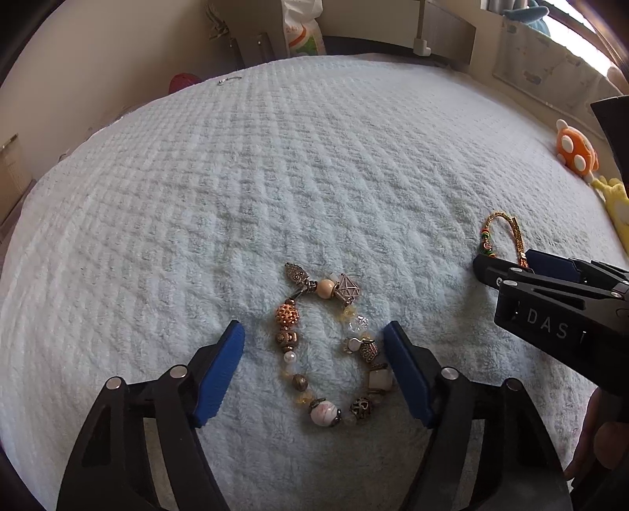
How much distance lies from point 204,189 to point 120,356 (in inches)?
5.31

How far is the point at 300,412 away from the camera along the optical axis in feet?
0.295

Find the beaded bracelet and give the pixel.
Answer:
(328, 346)

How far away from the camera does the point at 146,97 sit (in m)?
0.741

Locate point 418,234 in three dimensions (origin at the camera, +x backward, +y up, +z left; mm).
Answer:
(-145, 19, -66)

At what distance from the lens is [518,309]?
0.240ft

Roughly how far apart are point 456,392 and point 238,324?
93mm

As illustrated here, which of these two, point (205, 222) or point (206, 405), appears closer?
point (206, 405)

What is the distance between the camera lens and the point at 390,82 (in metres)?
0.353

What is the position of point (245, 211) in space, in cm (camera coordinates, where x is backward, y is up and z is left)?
(-15.4, 3.5, 4.7)

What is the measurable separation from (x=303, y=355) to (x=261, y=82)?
43.7cm

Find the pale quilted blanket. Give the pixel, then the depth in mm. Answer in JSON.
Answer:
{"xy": [274, 177], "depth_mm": 175}

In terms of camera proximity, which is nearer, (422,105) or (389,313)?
(389,313)

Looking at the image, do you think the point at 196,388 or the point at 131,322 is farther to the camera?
the point at 131,322

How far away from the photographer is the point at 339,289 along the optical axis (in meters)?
0.122

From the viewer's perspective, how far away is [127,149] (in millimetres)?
233

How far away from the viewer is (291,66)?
15.97 inches

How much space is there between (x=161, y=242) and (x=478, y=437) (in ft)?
0.723

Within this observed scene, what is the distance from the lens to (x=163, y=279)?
12.5 cm
